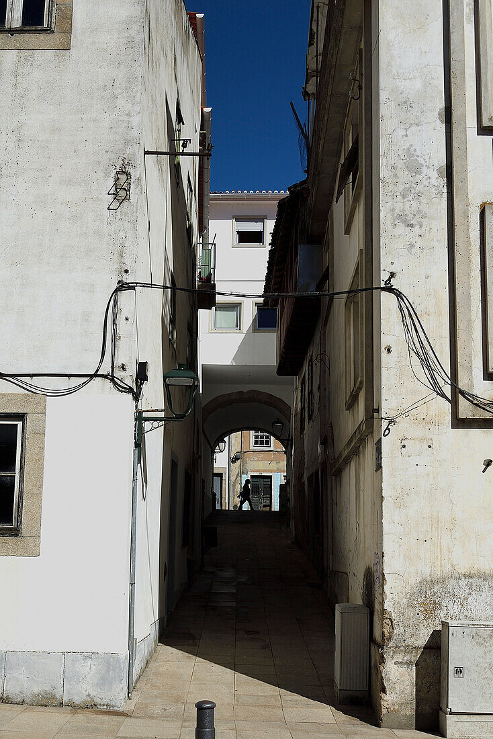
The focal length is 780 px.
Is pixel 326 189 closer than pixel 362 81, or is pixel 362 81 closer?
pixel 362 81

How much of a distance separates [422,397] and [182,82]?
842 cm

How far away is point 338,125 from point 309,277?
14.2 ft

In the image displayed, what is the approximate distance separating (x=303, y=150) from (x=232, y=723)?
430 inches

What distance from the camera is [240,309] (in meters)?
27.0

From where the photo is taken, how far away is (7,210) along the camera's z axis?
325 inches

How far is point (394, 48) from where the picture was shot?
26.0ft

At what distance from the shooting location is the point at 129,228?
8.10 meters

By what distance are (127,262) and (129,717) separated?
14.3ft

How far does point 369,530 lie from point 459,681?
1945 mm

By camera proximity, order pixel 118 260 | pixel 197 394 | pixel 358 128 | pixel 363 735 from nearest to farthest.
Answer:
pixel 363 735 → pixel 118 260 → pixel 358 128 → pixel 197 394

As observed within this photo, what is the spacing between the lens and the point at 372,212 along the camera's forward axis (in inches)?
329

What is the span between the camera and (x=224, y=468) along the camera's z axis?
4616cm

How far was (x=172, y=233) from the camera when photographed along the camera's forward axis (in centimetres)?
1184

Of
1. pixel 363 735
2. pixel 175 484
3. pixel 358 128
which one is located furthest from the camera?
pixel 175 484

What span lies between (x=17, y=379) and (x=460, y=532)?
15.0 feet

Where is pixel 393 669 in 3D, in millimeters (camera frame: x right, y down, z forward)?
(1319, 2683, 6949)

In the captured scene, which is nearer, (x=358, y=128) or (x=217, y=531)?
(x=358, y=128)

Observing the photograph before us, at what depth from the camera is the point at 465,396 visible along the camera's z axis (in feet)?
23.9

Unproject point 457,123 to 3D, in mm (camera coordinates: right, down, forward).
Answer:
(2086, -2432, 7695)

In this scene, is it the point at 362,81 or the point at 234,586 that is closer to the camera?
the point at 362,81

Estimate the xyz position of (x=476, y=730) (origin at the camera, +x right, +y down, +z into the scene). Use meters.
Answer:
(1.96, 3.08, 6.62)

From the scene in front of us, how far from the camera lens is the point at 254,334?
26562mm
